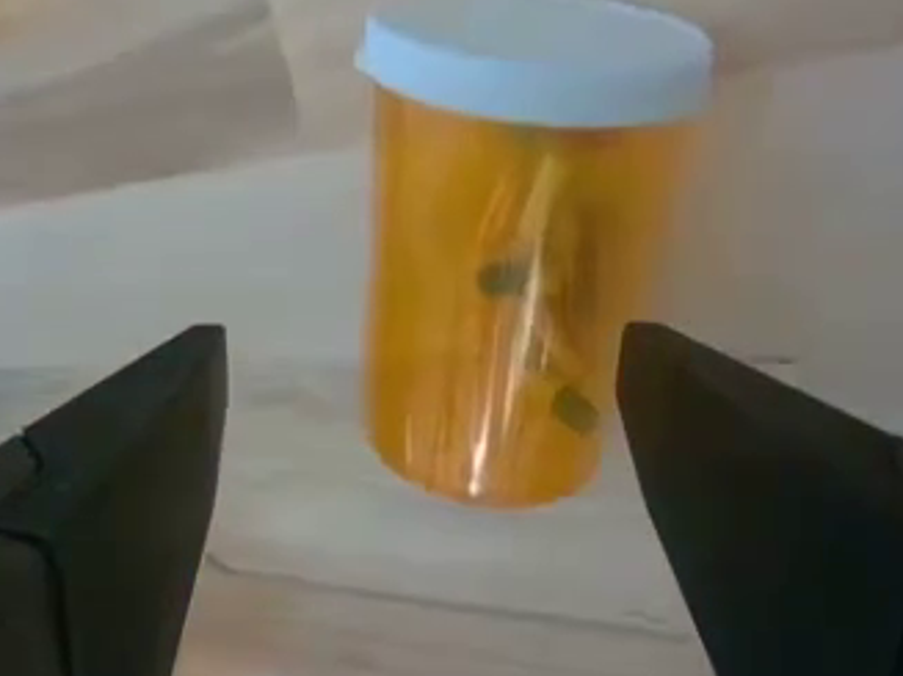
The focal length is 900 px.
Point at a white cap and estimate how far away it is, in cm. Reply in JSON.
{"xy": [512, 56], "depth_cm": 10.7}
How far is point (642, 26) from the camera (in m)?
0.126
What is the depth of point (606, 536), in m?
0.161
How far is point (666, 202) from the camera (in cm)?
13.3
